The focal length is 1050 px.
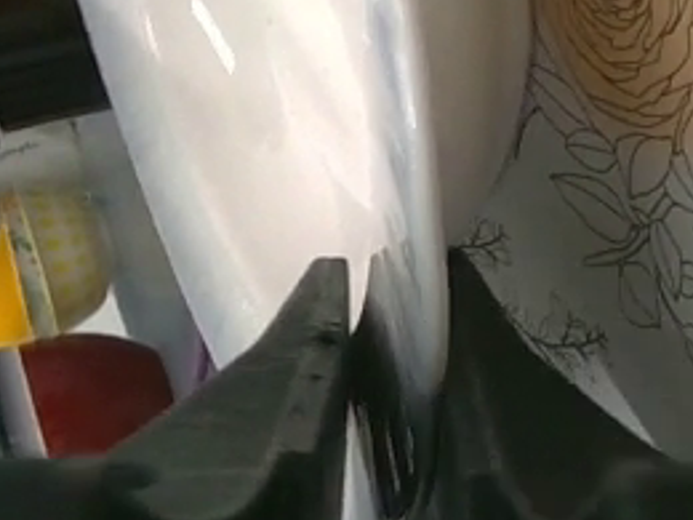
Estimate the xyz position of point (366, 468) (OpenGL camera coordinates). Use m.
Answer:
(0.003, -0.025, -0.132)

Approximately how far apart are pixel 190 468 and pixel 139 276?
586 mm

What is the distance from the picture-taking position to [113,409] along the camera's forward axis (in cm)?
63.4

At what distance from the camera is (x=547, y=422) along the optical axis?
0.290 feet

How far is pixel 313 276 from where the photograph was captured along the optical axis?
0.446ft

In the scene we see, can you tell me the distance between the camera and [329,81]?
185 mm

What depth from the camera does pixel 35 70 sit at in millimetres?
325

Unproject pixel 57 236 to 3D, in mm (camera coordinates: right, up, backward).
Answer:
(-200, 18, -740)

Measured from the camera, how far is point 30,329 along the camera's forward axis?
0.723 metres

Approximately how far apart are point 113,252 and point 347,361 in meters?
0.662

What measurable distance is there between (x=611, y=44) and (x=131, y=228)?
530 mm

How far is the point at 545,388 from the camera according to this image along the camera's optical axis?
0.097m

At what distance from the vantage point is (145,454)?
0.083m

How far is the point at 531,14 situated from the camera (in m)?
0.137

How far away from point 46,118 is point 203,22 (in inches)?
5.49

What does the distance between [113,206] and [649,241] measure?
60.6 cm

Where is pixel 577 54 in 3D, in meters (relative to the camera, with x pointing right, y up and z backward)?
(0.029, 0.026, -0.129)
